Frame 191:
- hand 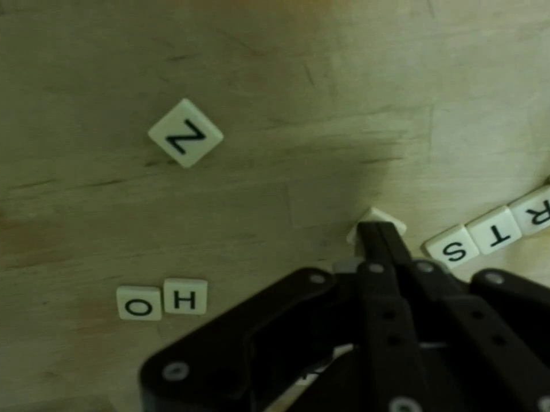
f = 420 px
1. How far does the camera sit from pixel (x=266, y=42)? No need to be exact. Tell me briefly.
Maybe 134 millimetres.
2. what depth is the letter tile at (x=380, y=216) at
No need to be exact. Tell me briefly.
170 millimetres from the camera.
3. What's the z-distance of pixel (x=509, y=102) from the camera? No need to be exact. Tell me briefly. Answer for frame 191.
Pixel (x=509, y=102) sits about 146 millimetres away.
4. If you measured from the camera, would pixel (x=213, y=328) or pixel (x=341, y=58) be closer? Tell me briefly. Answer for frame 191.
The closer one is pixel (x=213, y=328).
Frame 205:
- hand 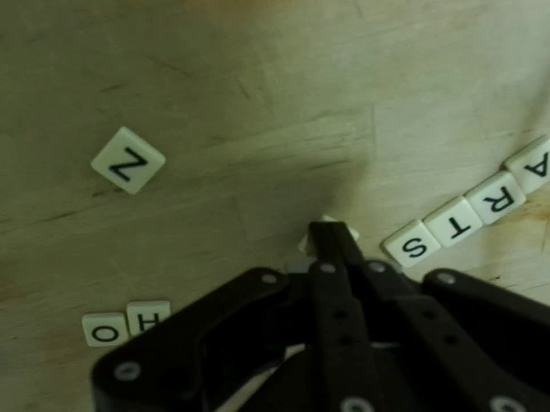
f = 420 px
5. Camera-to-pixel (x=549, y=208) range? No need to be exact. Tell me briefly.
It's about 187 millimetres away.
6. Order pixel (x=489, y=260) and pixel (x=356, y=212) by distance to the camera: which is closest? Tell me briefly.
pixel (x=356, y=212)
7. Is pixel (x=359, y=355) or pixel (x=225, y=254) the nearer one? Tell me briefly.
The closer one is pixel (x=359, y=355).
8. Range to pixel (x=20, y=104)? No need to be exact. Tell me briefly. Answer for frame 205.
Close to 130 millimetres.
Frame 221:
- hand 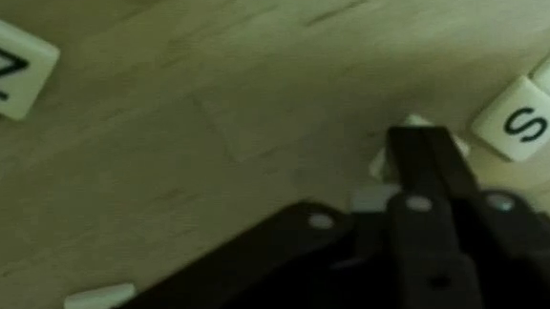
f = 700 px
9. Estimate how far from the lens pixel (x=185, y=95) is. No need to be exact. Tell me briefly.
About 158 millimetres from the camera.
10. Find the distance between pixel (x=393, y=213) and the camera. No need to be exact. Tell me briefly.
Pixel (x=393, y=213) sits about 124 millimetres away.
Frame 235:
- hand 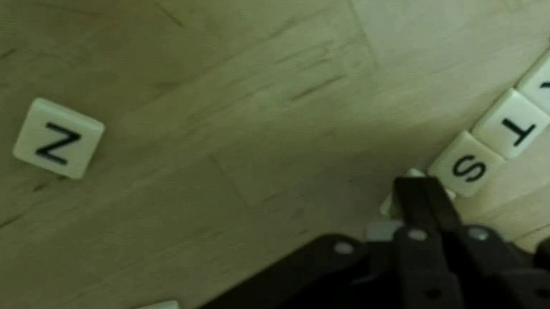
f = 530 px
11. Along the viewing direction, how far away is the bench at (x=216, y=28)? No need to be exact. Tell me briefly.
About 139 millimetres from the camera.
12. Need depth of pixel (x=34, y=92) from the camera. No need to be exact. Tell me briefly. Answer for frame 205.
The camera is 129 millimetres from pixel (x=34, y=92).
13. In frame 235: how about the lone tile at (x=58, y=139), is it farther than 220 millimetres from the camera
no
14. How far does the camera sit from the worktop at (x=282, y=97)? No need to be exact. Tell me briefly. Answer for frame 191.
Approximately 144 millimetres.
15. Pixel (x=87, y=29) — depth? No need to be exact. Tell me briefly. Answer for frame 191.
131 millimetres from the camera.
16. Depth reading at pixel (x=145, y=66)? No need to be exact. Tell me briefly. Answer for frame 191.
That's 137 millimetres.
